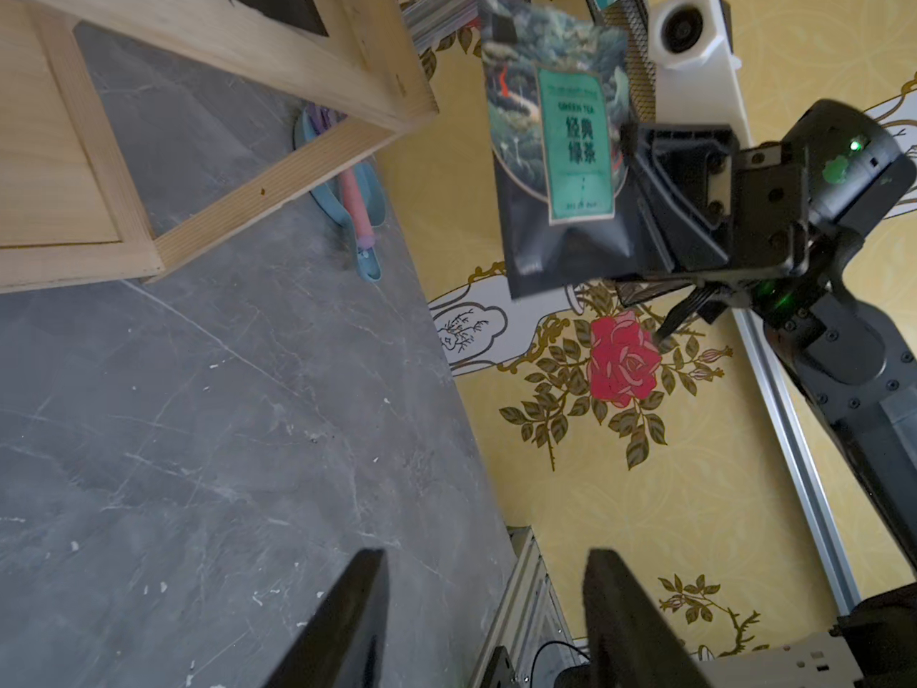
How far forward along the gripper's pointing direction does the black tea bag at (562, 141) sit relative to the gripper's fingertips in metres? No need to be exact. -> 0.11 metres.
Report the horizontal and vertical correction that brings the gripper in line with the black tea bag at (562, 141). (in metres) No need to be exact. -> 0.03 metres right; 0.06 metres up.
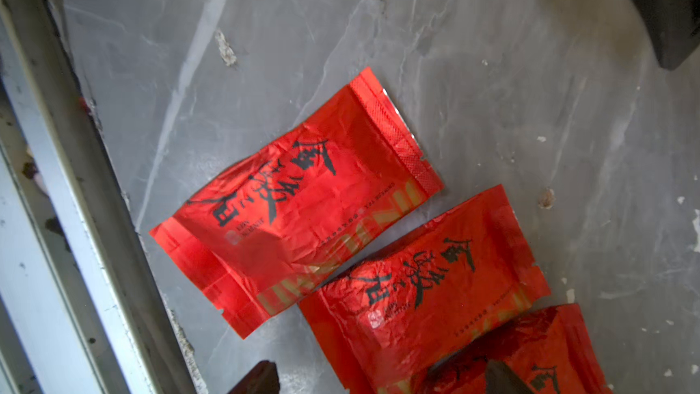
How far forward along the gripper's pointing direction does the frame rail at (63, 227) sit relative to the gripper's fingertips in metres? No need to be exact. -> 0.04 metres.
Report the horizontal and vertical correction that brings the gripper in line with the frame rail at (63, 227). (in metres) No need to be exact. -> 0.13 metres left; 0.03 metres up.
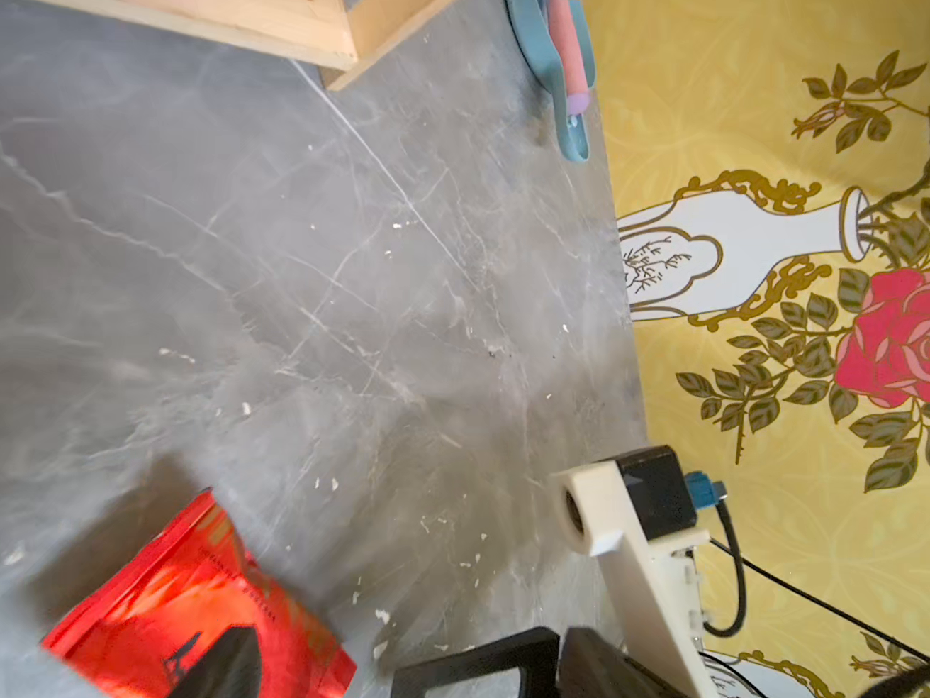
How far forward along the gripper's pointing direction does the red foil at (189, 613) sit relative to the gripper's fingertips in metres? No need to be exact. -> 0.04 metres.
